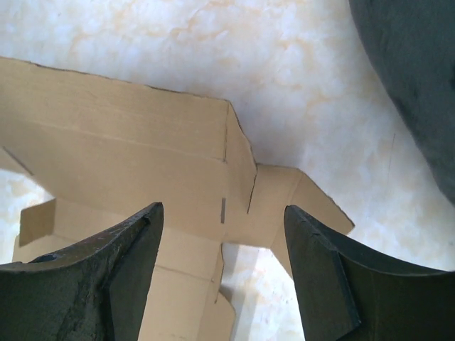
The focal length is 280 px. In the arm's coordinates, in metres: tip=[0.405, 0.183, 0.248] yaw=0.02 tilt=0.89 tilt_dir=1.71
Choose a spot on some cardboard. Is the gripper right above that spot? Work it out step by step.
Cardboard: pixel (104, 142)
Where the gripper would land: (246, 189)
Error right in the picture ≈ -0.124 m
Error up in the picture ≈ 0.048 m
Picture right, in the arm's axes = (cos(yaw), sin(yaw)) = (cos(0.02), sin(0.02)) = (1.000, 0.020)
Picture up, in the arm's axes = (-sin(yaw), cos(yaw)) = (-0.020, 1.000)
Move = error right × picture right + error up × picture up = -0.124 × (1.000, 0.020) + 0.048 × (-0.020, 1.000) = (-0.125, 0.046) m
New position = tip + move = (0.405, 0.183) + (-0.125, 0.046) = (0.280, 0.229) m
Distance to move = √((-0.125)² + 0.046²) = 0.133 m
Lined up (within 0.02 m)? 0.133 ≥ 0.02, so no
